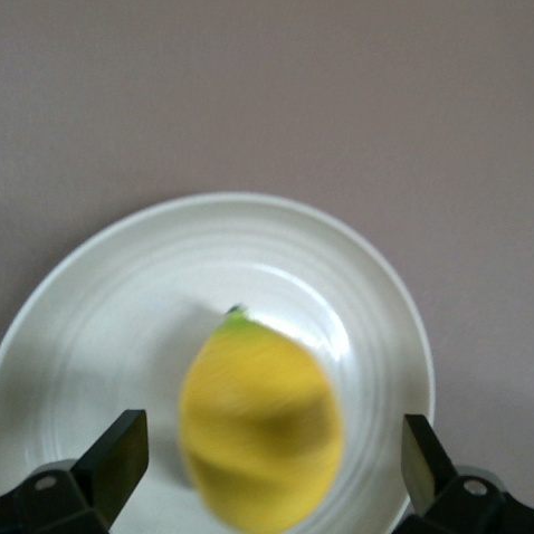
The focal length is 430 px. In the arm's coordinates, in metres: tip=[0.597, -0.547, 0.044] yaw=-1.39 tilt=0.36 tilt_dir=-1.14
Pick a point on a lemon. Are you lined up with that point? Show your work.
Lemon: at (263, 427)
Going straight down, the gripper lands at: (267, 423)
Error right in the image: about -0.001 m
Error up in the image: about -0.001 m
Image right, in the arm's axes = (cos(yaw), sin(yaw)) = (cos(-1.39), sin(-1.39)) = (0.180, -0.984)
Image up, in the arm's axes = (-sin(yaw), cos(yaw)) = (0.984, 0.180)
Move = error right * image right + error up * image up = -0.001 * (0.180, -0.984) + (-0.001) * (0.984, 0.180) = (-0.001, 0.001) m
Goal = tip + move = (0.597, -0.547) + (-0.001, 0.001) = (0.596, -0.546) m
Length of the move = sqrt((-0.001)^2 + 0.001^2) = 0.001 m
Lined up (within 0.02 m)? 0.001 < 0.02, so yes
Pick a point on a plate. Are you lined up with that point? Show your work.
Plate: at (88, 322)
Going straight down, the gripper lands at: (267, 423)
Error right in the image: about -0.070 m
Error up in the image: about 0.042 m
Image right, in the arm's axes = (cos(yaw), sin(yaw)) = (cos(-1.39), sin(-1.39)) = (0.180, -0.984)
Image up, in the arm's axes = (-sin(yaw), cos(yaw)) = (0.984, 0.180)
Move = error right * image right + error up * image up = -0.070 * (0.180, -0.984) + 0.042 * (0.984, 0.180) = (0.029, 0.076) m
Goal = tip + move = (0.597, -0.547) + (0.029, 0.076) = (0.626, -0.471) m
Length of the move = sqrt(0.029^2 + 0.076^2) = 0.081 m
Lined up (within 0.02 m)? 0.081 >= 0.02, so no
